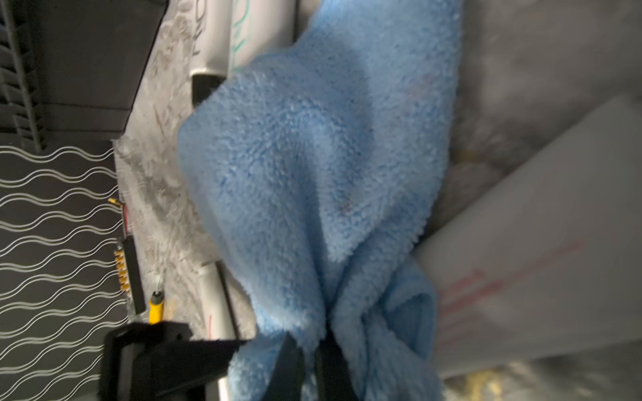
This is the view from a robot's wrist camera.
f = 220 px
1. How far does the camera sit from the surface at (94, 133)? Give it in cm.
36.4
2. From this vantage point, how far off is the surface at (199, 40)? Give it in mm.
133
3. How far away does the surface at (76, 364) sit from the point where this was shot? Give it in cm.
55.1
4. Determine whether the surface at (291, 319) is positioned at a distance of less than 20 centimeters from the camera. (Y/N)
Y
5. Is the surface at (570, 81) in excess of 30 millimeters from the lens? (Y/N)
Y
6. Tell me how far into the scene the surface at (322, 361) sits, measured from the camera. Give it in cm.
6.9
